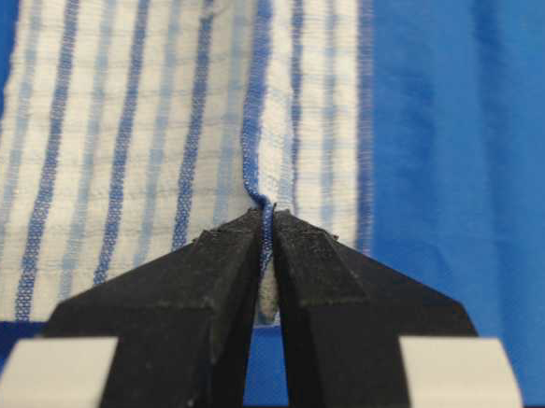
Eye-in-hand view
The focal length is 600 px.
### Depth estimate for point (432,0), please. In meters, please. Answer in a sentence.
The distance between the lens and point (432,0) is 0.237 m.

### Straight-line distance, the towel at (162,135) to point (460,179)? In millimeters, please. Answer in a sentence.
A string stretched from the towel at (162,135) to point (460,179) would measure 114 mm.

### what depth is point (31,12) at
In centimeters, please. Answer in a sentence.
The distance between the lens and point (31,12) is 22.1 cm.

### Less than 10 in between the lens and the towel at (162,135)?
yes

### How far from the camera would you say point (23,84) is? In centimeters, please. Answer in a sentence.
The depth of point (23,84) is 21.5 cm.

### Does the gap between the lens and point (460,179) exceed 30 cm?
no

